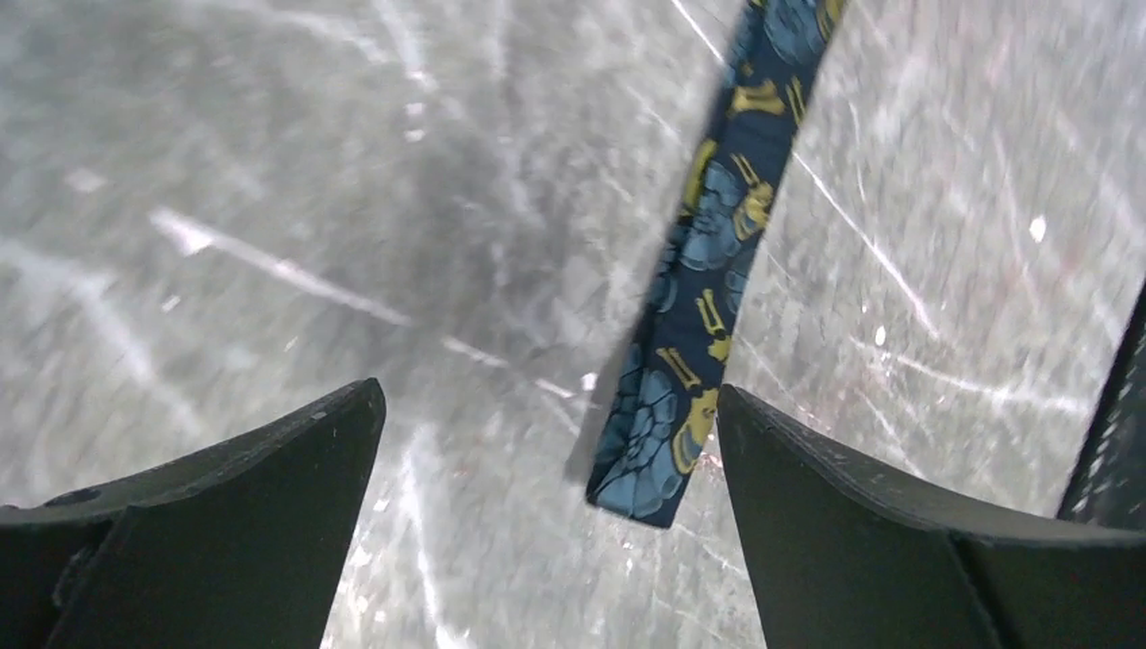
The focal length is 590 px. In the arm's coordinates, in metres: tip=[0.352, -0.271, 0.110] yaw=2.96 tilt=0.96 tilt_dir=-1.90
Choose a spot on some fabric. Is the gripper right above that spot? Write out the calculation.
Fabric: at (658, 425)
Going straight down, the gripper lands at: (509, 382)
Gap right in the image ≈ 0.055 m
Gap up in the image ≈ -0.014 m
Image right, in the arm's axes = (cos(yaw), sin(yaw)) = (cos(2.96), sin(2.96)) = (-0.984, 0.181)
Image up, in the arm's axes = (-sin(yaw), cos(yaw)) = (-0.181, -0.984)
Move = gap right * image right + gap up * image up = 0.055 * (-0.984, 0.181) + (-0.014) * (-0.181, -0.984) = (-0.052, 0.024) m
Goal = tip + move = (0.352, -0.271) + (-0.052, 0.024) = (0.300, -0.247) m
Distance to move = sqrt((-0.052)^2 + 0.024^2) = 0.057 m
Lined up (within 0.02 m)? 0.057 >= 0.02, so no
